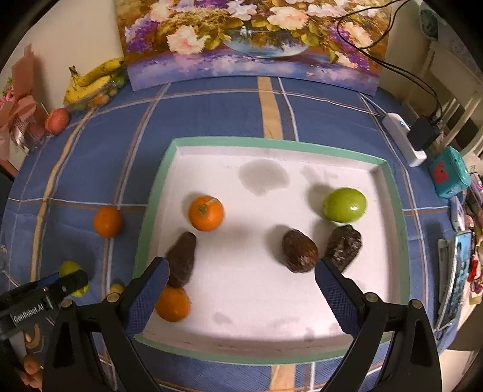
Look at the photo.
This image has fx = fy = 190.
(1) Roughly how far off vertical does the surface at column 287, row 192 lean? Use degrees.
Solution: 89
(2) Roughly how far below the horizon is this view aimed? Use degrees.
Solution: 64
